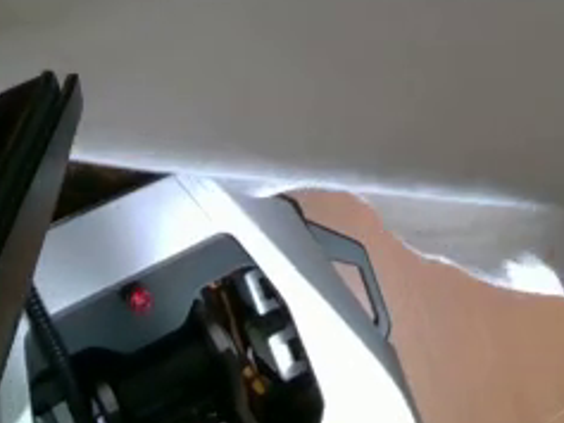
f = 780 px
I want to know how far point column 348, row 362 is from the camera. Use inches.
41.2 in
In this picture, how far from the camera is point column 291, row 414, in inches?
42.0 in
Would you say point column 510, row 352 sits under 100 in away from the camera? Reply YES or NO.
YES
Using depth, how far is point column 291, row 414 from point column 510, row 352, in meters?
0.592 m
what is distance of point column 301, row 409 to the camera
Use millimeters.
1066 mm
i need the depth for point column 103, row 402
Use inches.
38.6 in
